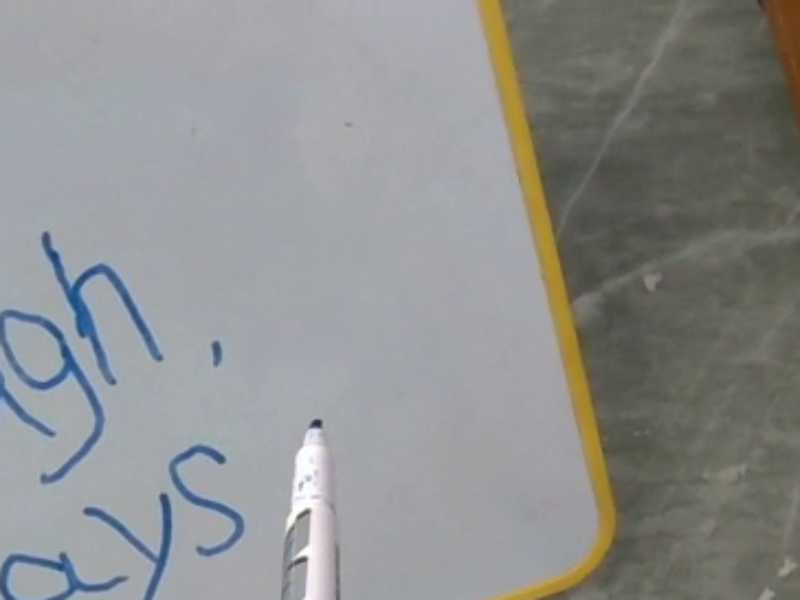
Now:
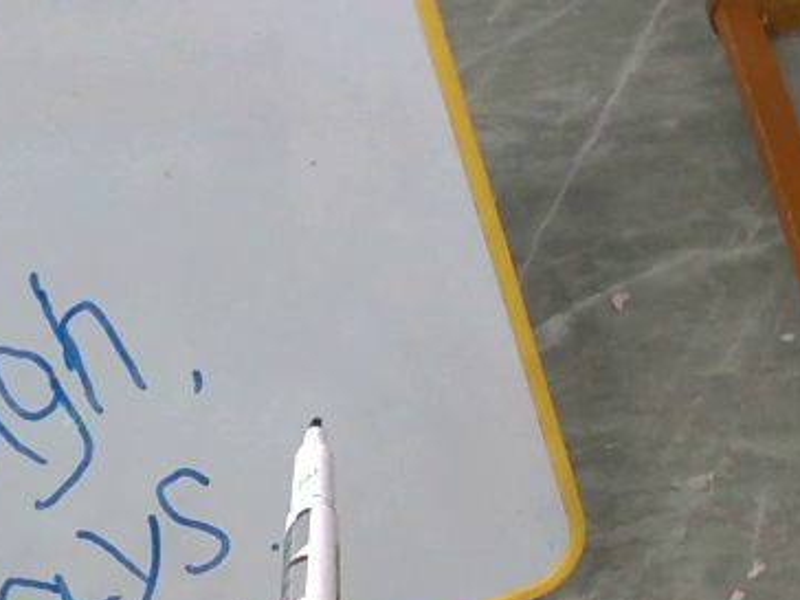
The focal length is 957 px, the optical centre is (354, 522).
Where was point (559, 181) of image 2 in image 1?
[590, 154]
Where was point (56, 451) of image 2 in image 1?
[64, 423]
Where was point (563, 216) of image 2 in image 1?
[594, 190]
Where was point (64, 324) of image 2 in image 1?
[77, 288]
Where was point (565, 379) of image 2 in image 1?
[594, 361]
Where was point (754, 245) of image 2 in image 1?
[794, 228]
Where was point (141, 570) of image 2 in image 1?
[150, 550]
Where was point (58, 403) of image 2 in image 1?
[68, 372]
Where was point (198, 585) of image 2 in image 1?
[210, 568]
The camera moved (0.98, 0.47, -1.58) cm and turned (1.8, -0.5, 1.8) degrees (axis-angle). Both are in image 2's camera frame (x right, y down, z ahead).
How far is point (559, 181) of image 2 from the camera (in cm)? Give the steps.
Match in image 1: (590, 154)
Lens distortion: small
Without the rotation = (590, 154) rotated by (-1.8, 0.5, -1.8) degrees = (585, 180)
Disparity in x = 585 − 559 = 26 px
Pixels from centre = 585 − 354 = 231 px
Depth = (focal length × move right − pixels from centre × move ahead) ÷ disparity = (957 × 0.98 − 231 × (-1.58)) ÷ 26 = (937.86 − (-364.98)) ÷ 26 = 1302.84 ÷ 26 = 50.1 cm
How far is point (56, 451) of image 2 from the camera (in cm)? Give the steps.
Match in image 1: (64, 423)
Lens distortion: small
Without the rotation = (64, 423) rotated by (-1.8, 0.5, -1.8) degrees = (71, 462)
Disparity in x = 71 − 56 = 15 px
Pixels from centre = 71 − 354 = -283 px
Depth = (focal length × move right − pixels from centre × move ahead) ÷ disparity = (957 × 0.98 − (-283) × (-1.58)) ÷ 15 = (937.86 − 447.14) ÷ 15 = 490.72 ÷ 15 = 32.7 cm
